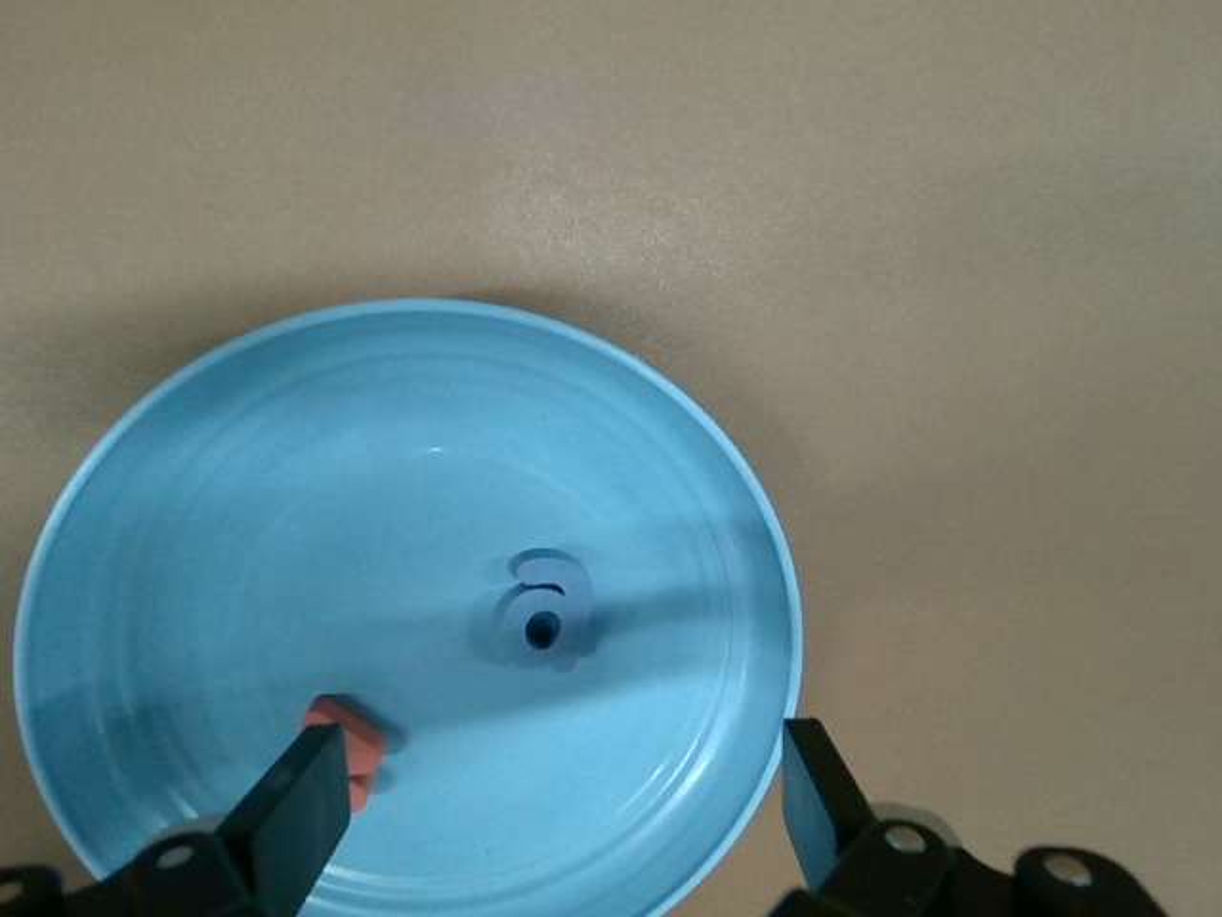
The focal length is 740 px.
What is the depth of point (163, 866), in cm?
10.0
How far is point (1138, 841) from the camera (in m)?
0.27
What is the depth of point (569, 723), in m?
0.22
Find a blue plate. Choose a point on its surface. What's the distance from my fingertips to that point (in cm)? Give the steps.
Where the fingertips would meet: at (566, 730), depth ≈ 16.4 cm
Blue plate: at (447, 514), depth ≈ 20.4 cm
Forward = object depth − fingertip depth = 20.4 − 16.4 = 4.0 cm
Right of the fingertips ≈ -3.5 cm
Down from the fingertips ≈ -4.5 cm
Straight-line distance = √(forward² + right² + down²) = √(4.0² + (-3.5)² + (-4.5)²) = 7.0 cm
